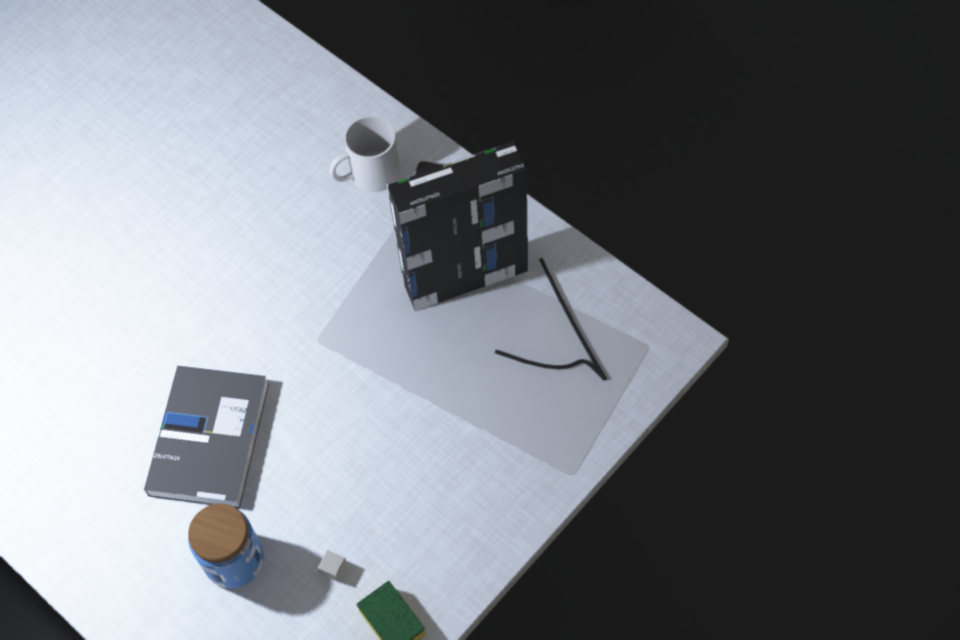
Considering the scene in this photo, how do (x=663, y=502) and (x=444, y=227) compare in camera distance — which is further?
(x=663, y=502)

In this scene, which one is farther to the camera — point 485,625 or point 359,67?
point 359,67

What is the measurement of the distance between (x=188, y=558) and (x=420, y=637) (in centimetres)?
35.6

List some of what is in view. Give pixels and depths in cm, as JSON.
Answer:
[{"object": "book", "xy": [207, 436], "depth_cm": 212.3}, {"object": "box", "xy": [461, 225], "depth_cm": 207.3}]

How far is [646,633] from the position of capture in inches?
111.73

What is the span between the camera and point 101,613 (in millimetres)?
2035

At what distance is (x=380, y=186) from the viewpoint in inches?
91.81

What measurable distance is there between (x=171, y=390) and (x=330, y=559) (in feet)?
1.20

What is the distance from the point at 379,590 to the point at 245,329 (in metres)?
0.48

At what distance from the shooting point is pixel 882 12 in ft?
11.56

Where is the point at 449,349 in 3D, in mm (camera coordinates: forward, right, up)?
(2207, -47, -45)

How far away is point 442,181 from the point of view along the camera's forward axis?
2.01m

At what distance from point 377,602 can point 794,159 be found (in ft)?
5.80

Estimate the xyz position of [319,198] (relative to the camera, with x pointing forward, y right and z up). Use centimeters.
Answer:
(234.3, -26.0, 19.7)

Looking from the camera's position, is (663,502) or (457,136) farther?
(457,136)

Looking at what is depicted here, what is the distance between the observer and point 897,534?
2.91 metres

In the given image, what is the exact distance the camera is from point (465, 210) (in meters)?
2.04

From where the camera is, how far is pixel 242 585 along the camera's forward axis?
2039 mm
